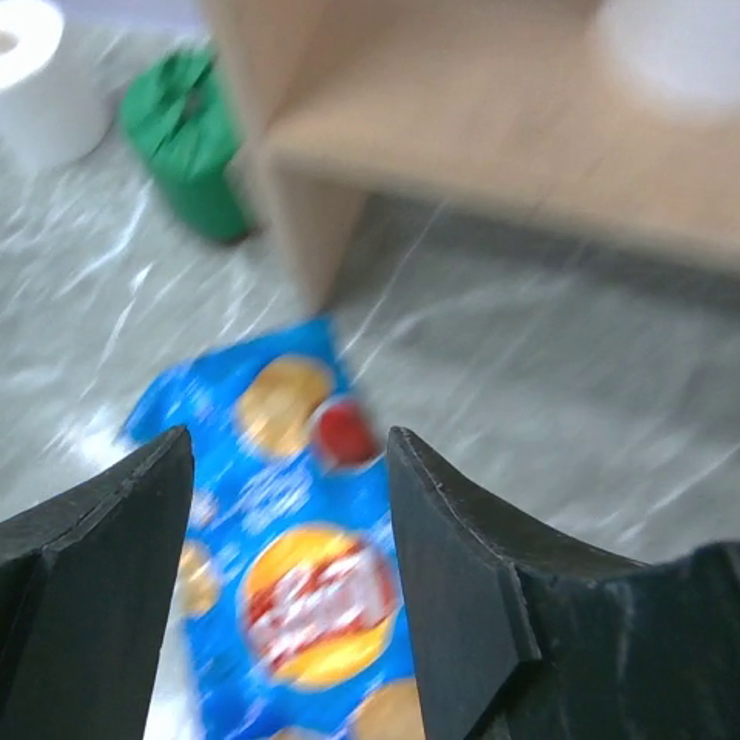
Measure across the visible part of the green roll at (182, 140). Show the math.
Real size: about 13.7 cm
Opposite edges: (158, 64), (213, 239)
Size in pixels = sqrt((213 - 158)^2 + (239 - 64)^2) = 183 px
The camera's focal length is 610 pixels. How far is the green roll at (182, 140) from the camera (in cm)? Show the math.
Depth = focal length * real size / size in pixels = 610 * 13.7 / 183 = 45.7 cm
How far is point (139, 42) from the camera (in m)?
0.648
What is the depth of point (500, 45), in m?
0.296
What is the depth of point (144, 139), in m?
0.440
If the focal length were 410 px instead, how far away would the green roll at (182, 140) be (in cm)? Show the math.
Depth = focal length * real size / size in pixels = 410 * 13.7 / 183 = 30.7 cm
